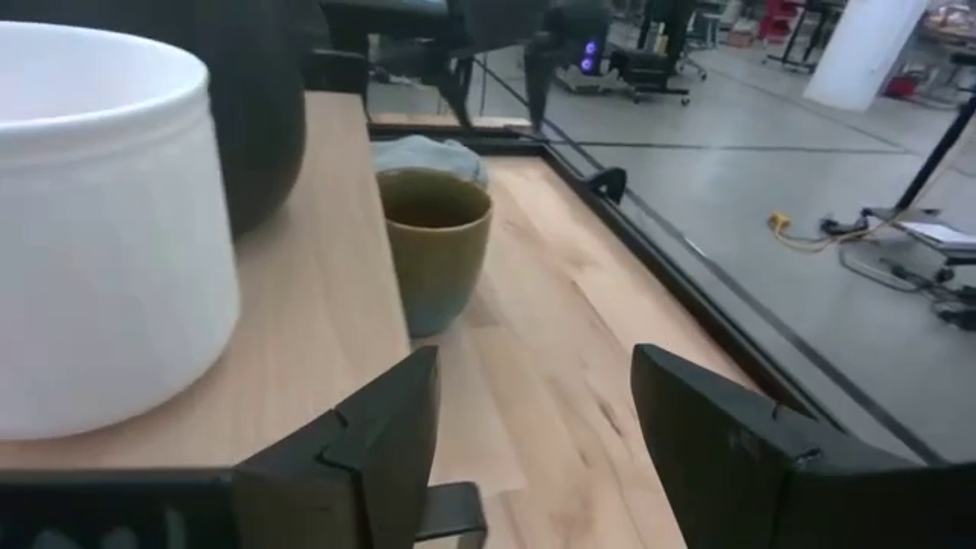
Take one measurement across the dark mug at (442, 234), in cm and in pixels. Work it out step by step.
Real span ≈ 12.0 cm
Edges: (430, 169), (457, 314)
Apparent span = √((457 - 430)² + (314 - 169)²) = 147 px
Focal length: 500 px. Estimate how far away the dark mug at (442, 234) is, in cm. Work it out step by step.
Distance from the camera = focal length × real span / apparent span = 500 × 12.0 / 147 = 40.8 cm
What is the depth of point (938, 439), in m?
1.64
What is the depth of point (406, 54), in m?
0.38
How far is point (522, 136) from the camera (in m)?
0.80
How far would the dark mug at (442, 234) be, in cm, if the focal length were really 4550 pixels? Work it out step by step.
Distance from the camera = focal length × real span / apparent span = 4550 × 12.0 / 147 = 371.4 cm
